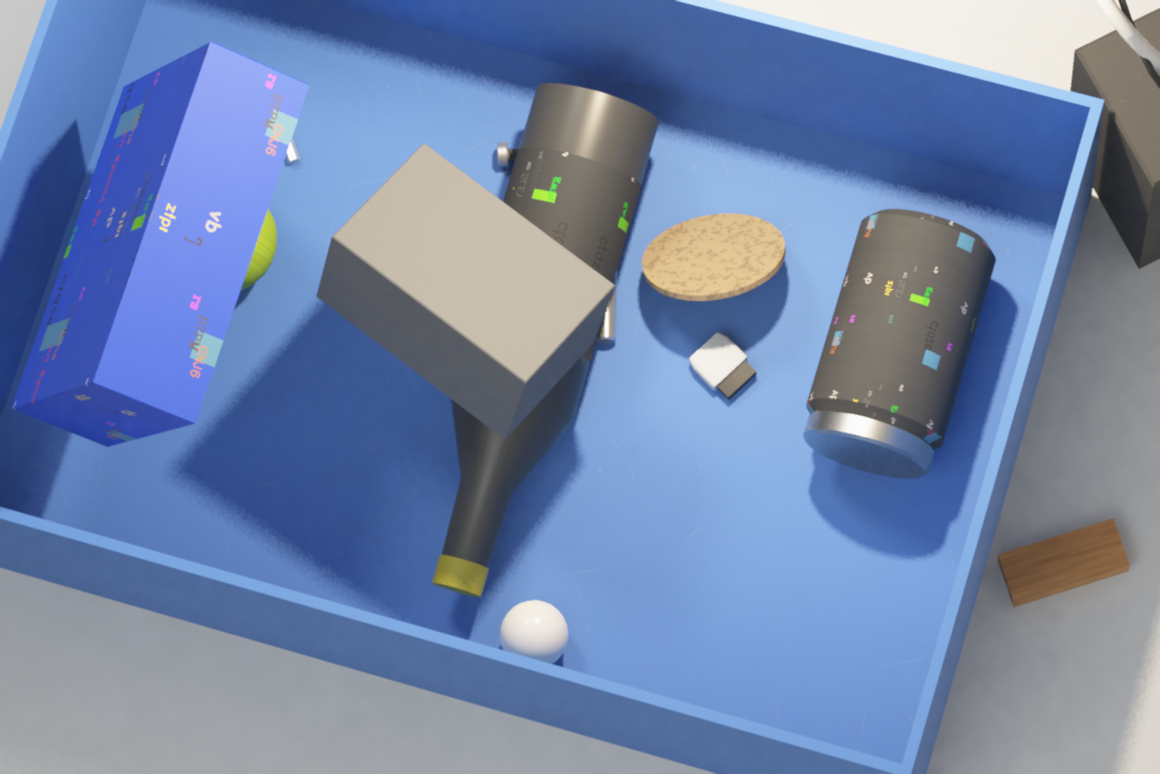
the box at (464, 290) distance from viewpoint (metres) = 2.3
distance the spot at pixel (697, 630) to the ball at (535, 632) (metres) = 0.1
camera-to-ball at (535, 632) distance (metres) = 2.4
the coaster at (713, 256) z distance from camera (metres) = 2.4
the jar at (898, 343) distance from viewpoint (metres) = 2.3
